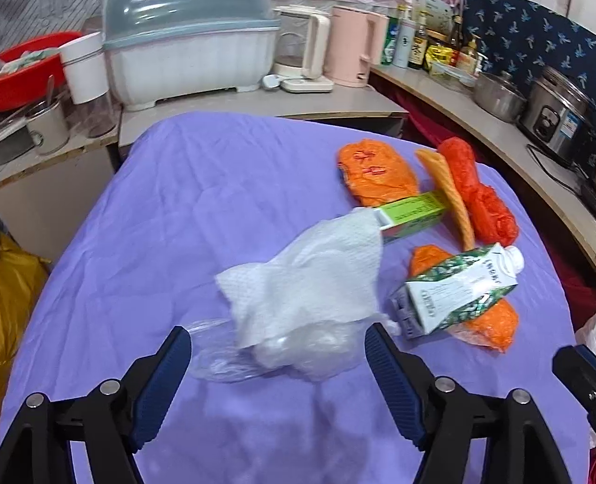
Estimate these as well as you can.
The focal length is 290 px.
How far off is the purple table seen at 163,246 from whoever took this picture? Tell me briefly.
Estimated at 10.2 inches.
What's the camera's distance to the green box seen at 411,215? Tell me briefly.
Around 11.3 inches.
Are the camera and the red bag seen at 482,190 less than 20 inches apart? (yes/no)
yes
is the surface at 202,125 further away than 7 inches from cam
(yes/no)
yes
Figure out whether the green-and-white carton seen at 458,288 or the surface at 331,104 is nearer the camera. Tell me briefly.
Looks like the green-and-white carton seen at 458,288.
